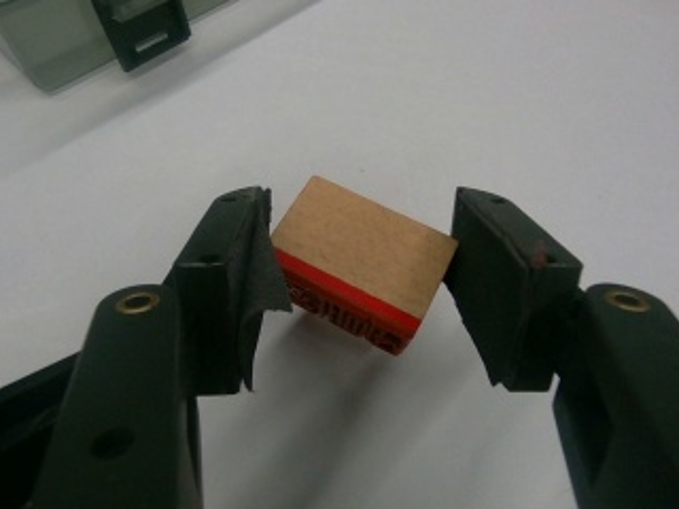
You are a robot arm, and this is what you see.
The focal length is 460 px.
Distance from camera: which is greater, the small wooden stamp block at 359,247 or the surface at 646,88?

the surface at 646,88

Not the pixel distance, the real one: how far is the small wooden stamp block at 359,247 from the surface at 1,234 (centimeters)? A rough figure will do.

Estimated: 10 cm.

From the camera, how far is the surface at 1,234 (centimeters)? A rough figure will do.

Approximately 13 cm.

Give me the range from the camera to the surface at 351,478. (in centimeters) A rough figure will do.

Estimated at 11 cm.

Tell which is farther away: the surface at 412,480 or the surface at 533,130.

The more distant is the surface at 533,130.

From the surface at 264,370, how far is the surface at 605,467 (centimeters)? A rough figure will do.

approx 8 cm

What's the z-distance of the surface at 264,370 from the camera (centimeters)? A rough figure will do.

The camera is 12 cm from the surface at 264,370.

